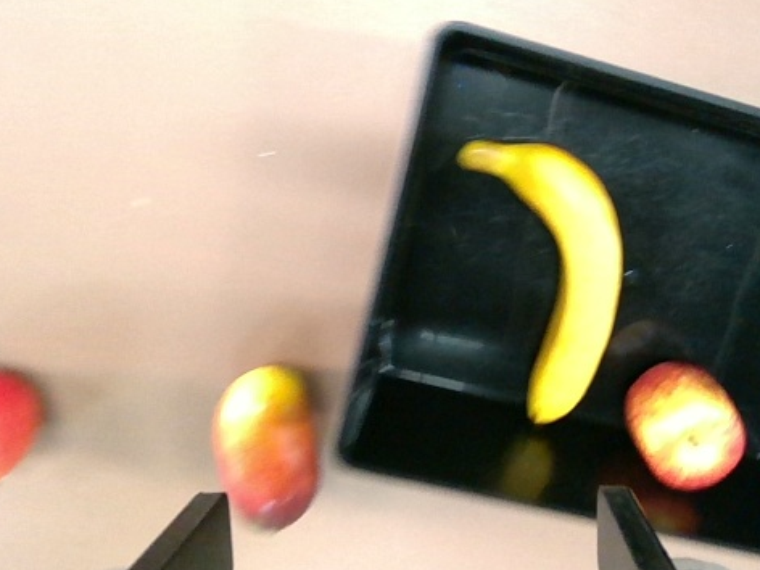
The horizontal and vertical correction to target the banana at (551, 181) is 6.4 cm right and 9.5 cm up.
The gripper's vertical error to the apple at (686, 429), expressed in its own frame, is 5.5 cm down.
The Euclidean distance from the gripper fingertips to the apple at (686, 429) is 26.6 cm.
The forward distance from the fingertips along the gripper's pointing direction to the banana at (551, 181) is 20.5 cm.
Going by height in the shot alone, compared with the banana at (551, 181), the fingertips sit lower.
